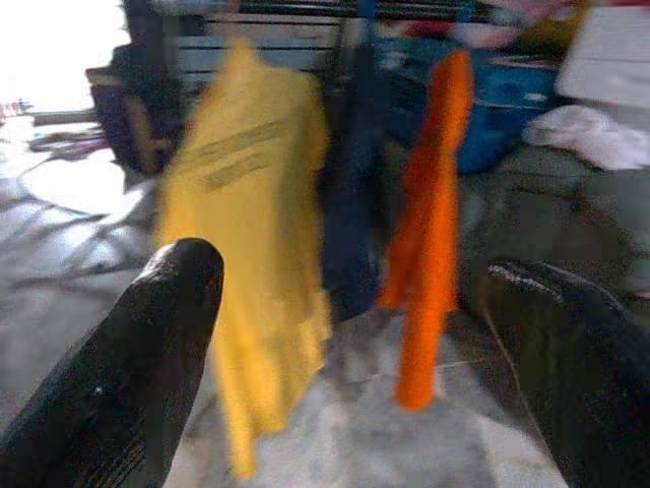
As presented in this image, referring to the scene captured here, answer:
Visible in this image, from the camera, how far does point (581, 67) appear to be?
93.9 centimetres

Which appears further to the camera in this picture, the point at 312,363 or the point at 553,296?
the point at 312,363

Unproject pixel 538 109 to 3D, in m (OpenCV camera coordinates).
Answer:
(0.529, -0.336, 1.017)

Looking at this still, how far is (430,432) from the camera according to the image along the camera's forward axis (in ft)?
3.073

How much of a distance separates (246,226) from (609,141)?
0.783m

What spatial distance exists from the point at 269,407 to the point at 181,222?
390 millimetres

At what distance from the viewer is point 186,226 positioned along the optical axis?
48.3cm

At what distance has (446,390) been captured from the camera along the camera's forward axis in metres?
1.040

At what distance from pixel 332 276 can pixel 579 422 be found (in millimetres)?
518

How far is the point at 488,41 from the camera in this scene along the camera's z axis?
44.16 inches

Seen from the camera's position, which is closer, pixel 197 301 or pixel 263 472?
pixel 197 301

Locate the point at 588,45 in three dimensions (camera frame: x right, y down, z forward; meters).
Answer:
(0.598, -0.454, 0.929)

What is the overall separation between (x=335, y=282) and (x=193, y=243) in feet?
1.645

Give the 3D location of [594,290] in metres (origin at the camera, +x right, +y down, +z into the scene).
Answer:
(0.049, 0.008, 0.074)

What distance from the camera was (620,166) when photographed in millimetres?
837

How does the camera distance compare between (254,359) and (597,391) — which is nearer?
(597,391)

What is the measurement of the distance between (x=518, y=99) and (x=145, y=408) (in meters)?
1.121

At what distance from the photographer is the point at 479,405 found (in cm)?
101.2

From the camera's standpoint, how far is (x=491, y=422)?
97.2 centimetres

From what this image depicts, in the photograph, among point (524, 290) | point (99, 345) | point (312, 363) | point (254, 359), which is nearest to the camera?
point (99, 345)

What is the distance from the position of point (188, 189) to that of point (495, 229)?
84.4 cm

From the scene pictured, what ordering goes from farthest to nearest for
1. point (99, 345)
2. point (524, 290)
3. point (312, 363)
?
point (312, 363), point (524, 290), point (99, 345)

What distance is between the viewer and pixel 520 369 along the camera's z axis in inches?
3.29
